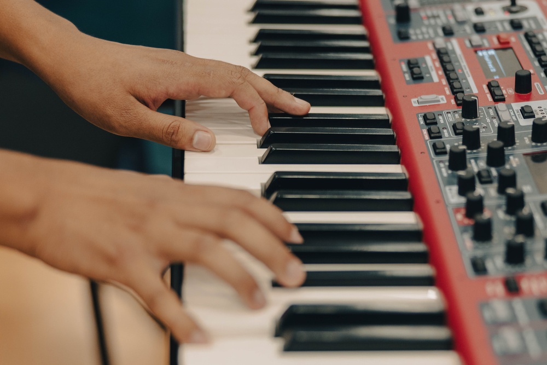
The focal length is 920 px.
Prompt: Find the true width of the black key at column 370, row 339. Answer in a sentence.
Response: The physical width of the black key at column 370, row 339 comes out to 0.5 inches.

Prompt: How long is the black key at column 370, row 339 physically? Answer in a sentence.
Response: Taking its longest dimension, the black key at column 370, row 339 measures about 3.6 inches.

Prompt: The display screen at column 498, row 62 and the black key at column 370, row 339: which of them is farther from the lens? Answer in a sentence.
Response: Checking the display screen at column 498, row 62 against the black key at column 370, row 339, the farther from the camera turns out to be the display screen.

